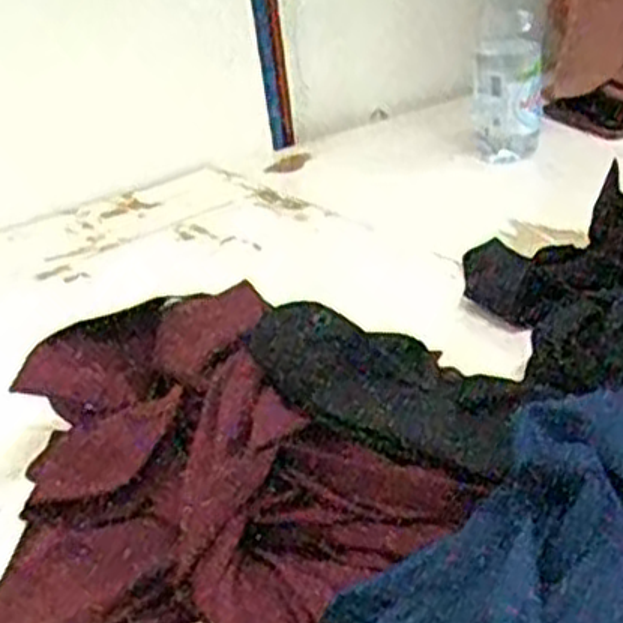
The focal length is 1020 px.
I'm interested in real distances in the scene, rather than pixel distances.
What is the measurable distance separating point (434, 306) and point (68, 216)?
0.498 metres

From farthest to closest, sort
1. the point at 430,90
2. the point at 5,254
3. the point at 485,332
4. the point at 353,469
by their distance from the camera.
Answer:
the point at 430,90
the point at 5,254
the point at 485,332
the point at 353,469

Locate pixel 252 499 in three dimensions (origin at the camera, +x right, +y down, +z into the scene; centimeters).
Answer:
(-3.3, 10.8, 59.1)

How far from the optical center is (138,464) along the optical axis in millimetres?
663

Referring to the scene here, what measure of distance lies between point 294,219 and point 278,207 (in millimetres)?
44

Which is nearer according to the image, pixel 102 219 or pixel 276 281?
pixel 276 281

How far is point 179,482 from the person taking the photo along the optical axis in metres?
0.631

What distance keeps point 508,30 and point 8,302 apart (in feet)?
2.192

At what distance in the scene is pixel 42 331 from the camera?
994 mm

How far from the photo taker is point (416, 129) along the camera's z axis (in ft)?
4.427

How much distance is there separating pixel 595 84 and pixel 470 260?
55.4 cm

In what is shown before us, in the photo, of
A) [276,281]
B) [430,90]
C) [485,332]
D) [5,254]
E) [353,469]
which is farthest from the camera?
[430,90]

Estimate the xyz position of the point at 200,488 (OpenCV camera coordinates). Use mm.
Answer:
(-66, 106, 617)

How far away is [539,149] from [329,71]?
1.257ft

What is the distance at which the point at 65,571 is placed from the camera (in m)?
0.647

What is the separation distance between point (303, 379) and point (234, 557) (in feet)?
0.397

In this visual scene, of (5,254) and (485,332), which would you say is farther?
(5,254)

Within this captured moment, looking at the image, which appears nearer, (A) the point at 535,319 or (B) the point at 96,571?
(B) the point at 96,571

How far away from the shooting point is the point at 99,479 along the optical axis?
2.208 ft

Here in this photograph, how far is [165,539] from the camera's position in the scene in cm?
61.5

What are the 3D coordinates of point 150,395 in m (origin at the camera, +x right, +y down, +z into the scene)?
(-0.107, 0.057, 0.699)

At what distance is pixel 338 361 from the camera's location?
0.640 m

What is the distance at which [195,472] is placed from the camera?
626mm
